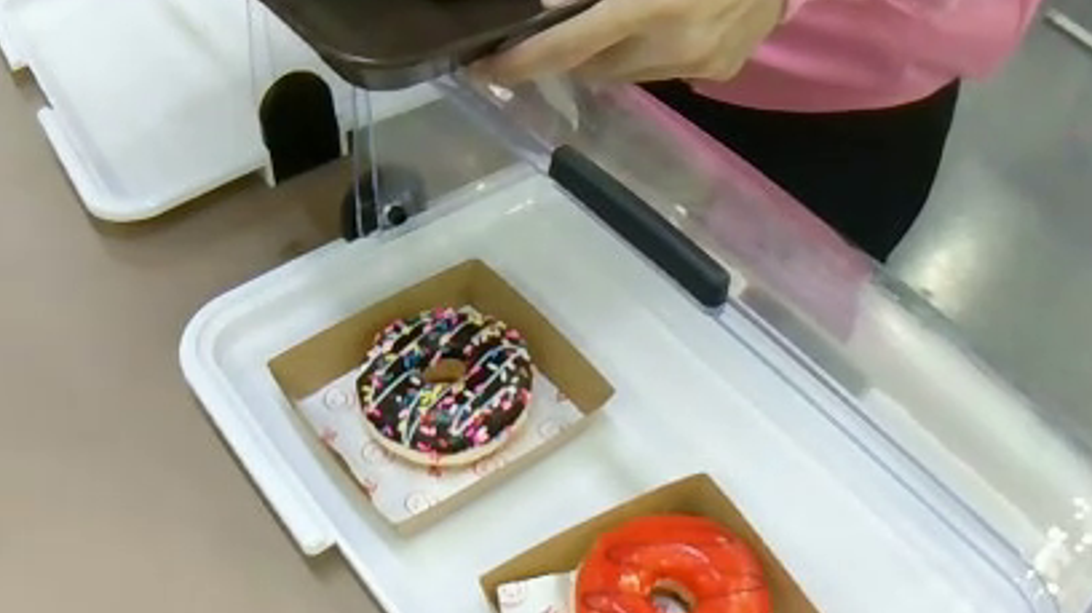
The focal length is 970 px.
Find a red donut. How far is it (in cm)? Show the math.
Position in the image: (683, 560)
Edges: (576, 607), (769, 607)
Size in the image = 769 - 576 = 193 px
Physical size ≈ 8.9 cm
Distance from the camera = focal length × physical size / size in the image = 970 × 8.9 / 193 = 44.7 cm
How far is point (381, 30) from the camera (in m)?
0.409
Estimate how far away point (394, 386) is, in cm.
50.2
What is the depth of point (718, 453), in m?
0.524
